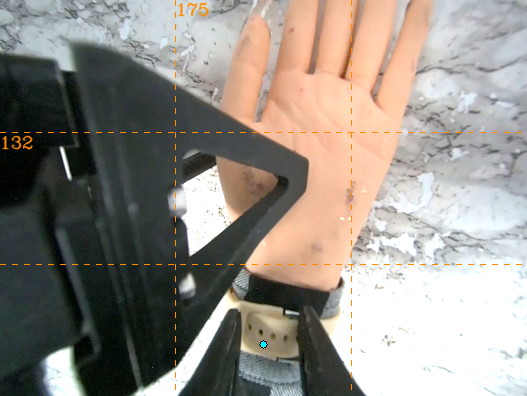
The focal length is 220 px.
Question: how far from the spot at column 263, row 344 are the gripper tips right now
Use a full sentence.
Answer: The distance from the fingertips to the spot at column 263, row 344 is 9 millimeters.

